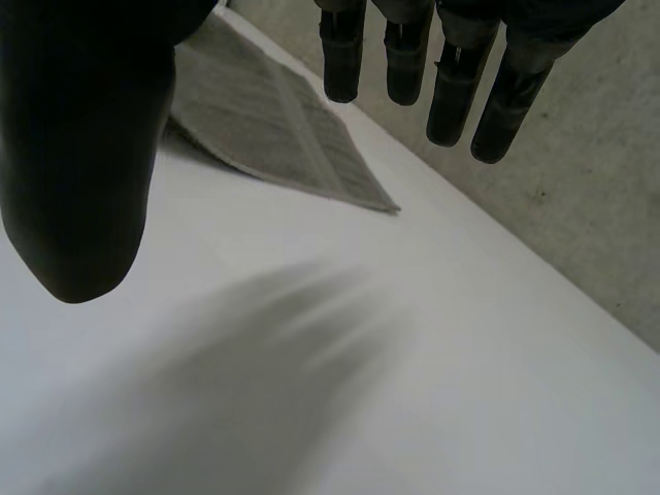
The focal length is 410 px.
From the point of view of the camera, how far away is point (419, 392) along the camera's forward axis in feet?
0.84

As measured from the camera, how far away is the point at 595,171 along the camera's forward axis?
0.58 meters

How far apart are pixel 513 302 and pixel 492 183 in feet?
0.96

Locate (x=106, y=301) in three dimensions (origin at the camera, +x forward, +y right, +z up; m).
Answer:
(0.196, -0.107, -0.028)

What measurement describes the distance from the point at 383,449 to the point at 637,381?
40.4cm

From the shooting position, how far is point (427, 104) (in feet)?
2.32

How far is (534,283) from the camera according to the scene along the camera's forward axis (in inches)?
20.89

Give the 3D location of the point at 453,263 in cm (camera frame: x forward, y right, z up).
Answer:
(43.6, 13.6, -2.1)

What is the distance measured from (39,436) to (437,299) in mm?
292

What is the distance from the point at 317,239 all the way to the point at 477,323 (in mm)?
162

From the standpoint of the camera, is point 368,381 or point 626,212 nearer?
point 368,381

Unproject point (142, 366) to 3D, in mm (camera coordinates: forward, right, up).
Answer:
(181, -82, -55)

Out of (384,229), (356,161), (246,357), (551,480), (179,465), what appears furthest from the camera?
(356,161)

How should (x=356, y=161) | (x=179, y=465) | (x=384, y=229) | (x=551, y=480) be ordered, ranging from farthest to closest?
(x=356, y=161) → (x=384, y=229) → (x=551, y=480) → (x=179, y=465)

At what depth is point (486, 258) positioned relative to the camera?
507 mm

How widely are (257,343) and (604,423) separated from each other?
12.42 inches

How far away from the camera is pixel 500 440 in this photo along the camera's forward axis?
0.26 meters

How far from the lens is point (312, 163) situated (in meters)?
0.45

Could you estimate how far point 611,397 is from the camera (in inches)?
15.12

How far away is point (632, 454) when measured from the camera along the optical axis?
32.7 centimetres

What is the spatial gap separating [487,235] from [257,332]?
1.491 ft

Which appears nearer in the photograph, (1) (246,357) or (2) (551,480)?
(1) (246,357)

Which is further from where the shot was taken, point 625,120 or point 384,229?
point 625,120
